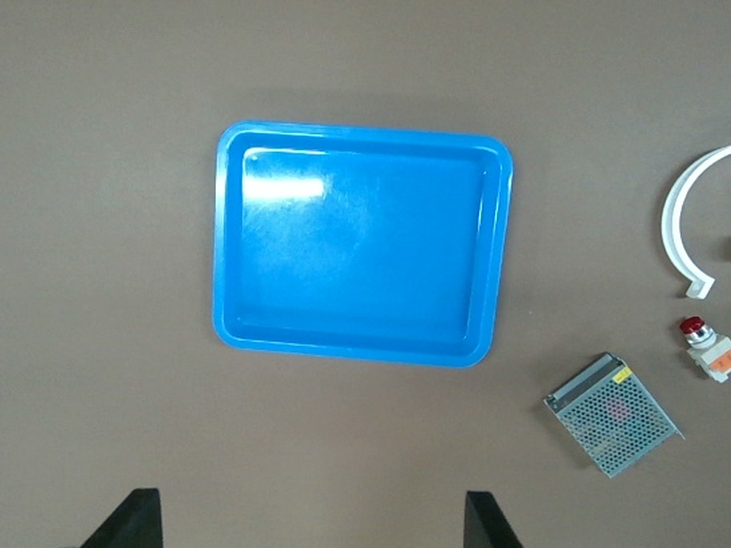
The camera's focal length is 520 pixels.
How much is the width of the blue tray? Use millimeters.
336 millimeters
